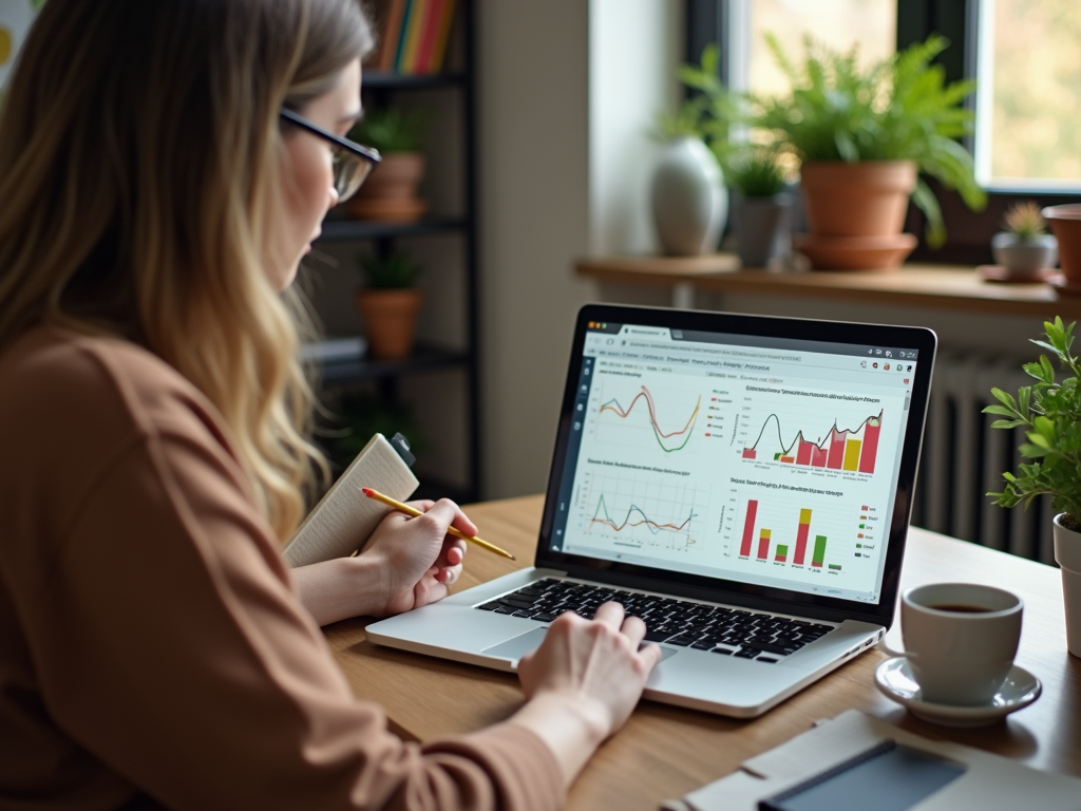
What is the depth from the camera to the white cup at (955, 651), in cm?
87.2
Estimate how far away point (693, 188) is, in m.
2.613
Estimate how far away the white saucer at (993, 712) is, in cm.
89.5
